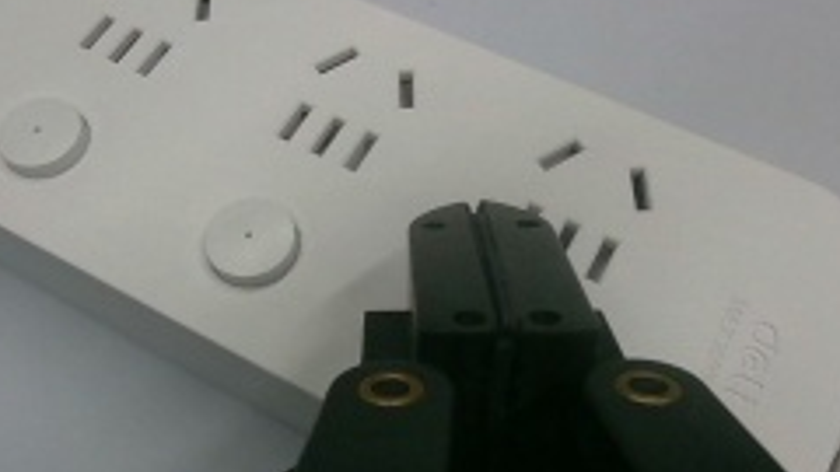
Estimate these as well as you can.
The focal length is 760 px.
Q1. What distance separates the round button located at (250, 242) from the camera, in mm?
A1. The depth is 114 mm.

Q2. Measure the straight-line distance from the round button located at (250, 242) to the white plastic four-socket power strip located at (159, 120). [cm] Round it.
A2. About 3 cm apart.

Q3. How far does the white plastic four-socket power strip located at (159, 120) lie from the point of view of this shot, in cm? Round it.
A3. Roughly 13 cm.

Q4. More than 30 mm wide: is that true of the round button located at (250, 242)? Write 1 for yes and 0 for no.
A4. 0

